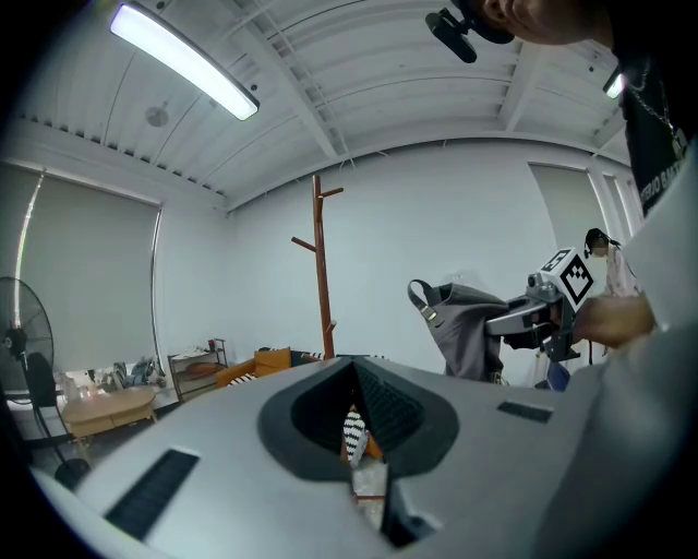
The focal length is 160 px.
farther from viewpoint the coat rack at 322,274 vs the cap at 469,329: The coat rack.
farther from viewpoint pixel 345,237 vs pixel 272,189: Pixel 272,189.
farther from viewpoint pixel 426,361 vs pixel 236,335: Pixel 236,335.
farther from viewpoint pixel 253,372 vs pixel 224,379: Pixel 253,372.
pixel 468,157 observed depth: 1.30m.
